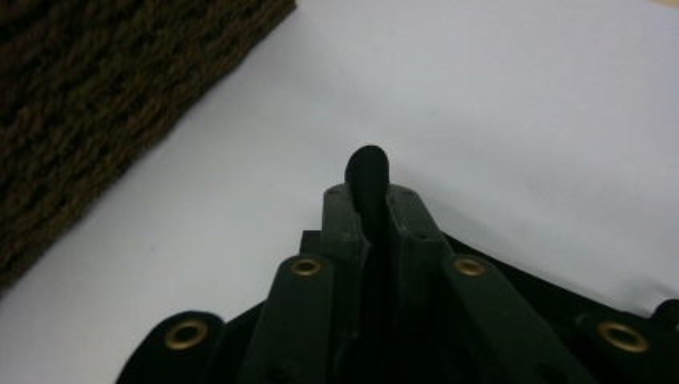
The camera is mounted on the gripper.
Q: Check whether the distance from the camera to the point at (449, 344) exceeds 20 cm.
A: nope
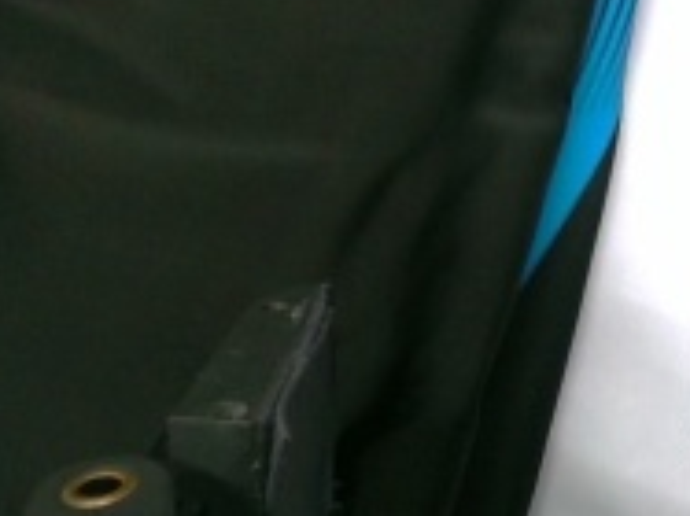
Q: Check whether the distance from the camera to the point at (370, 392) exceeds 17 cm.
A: nope
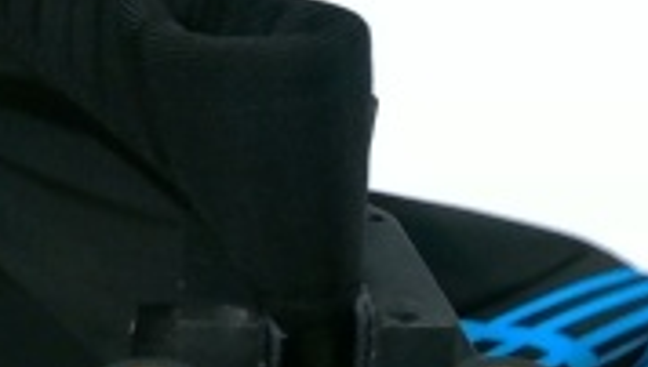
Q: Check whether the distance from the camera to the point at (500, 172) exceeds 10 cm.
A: yep
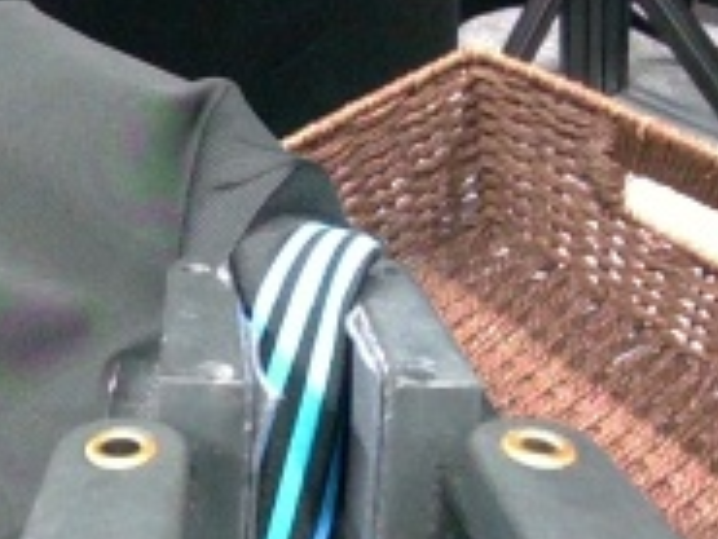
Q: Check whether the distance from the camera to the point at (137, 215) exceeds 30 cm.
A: nope
